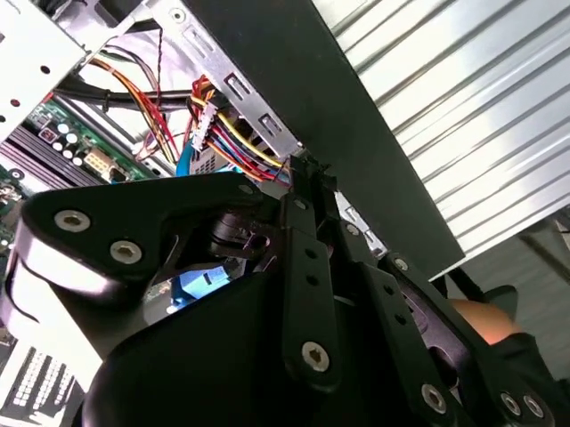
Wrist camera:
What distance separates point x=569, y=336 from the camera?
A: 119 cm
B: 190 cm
B
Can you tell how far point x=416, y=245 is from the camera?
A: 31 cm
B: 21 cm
B
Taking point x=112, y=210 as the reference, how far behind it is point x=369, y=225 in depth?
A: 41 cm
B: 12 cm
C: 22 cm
B
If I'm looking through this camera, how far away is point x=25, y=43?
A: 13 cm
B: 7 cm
A
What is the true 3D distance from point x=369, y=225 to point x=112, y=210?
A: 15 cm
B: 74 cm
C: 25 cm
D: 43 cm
A
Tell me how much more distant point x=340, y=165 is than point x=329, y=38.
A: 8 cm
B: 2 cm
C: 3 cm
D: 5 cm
C
